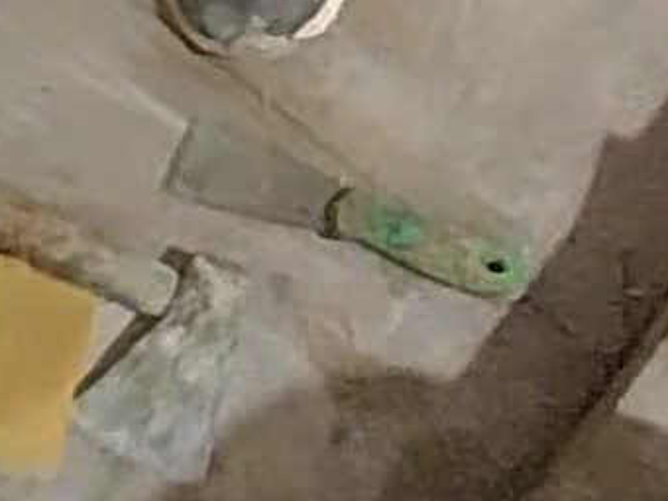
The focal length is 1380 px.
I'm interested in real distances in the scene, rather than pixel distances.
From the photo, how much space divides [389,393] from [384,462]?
0.035 meters

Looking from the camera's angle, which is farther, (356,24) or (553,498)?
(356,24)

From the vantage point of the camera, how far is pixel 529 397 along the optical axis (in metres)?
0.689

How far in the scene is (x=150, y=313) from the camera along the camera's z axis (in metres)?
0.687

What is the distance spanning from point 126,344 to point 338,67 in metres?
0.196

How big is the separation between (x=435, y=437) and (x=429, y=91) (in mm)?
189

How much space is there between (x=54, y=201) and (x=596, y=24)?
30.9cm

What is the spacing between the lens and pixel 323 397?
2.355 feet

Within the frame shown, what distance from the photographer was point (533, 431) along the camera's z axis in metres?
0.681

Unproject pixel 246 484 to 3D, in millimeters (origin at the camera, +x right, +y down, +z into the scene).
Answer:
(-44, 117, 704)

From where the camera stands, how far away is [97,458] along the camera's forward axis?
68.4cm

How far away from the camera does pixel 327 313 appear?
733mm

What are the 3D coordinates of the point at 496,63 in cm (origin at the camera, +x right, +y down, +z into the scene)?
(8.9, -10.3, 75.7)

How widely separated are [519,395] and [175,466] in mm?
173

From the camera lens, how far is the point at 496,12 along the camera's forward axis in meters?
0.770

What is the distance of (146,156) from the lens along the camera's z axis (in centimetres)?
72.5

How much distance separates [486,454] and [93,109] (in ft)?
0.891

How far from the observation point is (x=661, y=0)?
0.756 m

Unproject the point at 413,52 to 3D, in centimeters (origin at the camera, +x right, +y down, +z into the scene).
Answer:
(4.4, -11.1, 76.5)

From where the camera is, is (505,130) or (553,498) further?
(505,130)

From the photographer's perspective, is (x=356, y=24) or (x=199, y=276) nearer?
(x=199, y=276)
